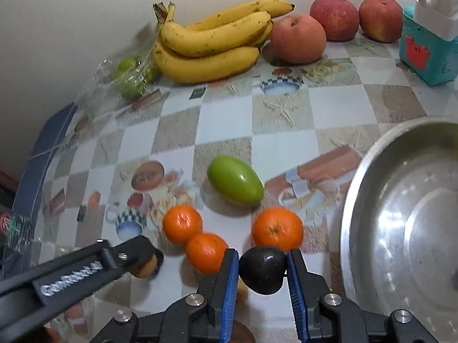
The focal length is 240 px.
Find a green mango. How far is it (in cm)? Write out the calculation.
Position in the image: (232, 176)
Edge pixels: (211, 162), (261, 200)
Span in pixels = √((261 - 211)² + (200 - 162)²) = 63 px
Real span ≈ 5.4 cm
Depth = focal length × real span / span in pixels = 240 × 5.4 / 63 = 20.6 cm
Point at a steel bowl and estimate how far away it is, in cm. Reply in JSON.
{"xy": [417, 219], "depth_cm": 16.9}
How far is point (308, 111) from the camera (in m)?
0.236
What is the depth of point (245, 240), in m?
0.201
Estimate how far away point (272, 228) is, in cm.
16.6
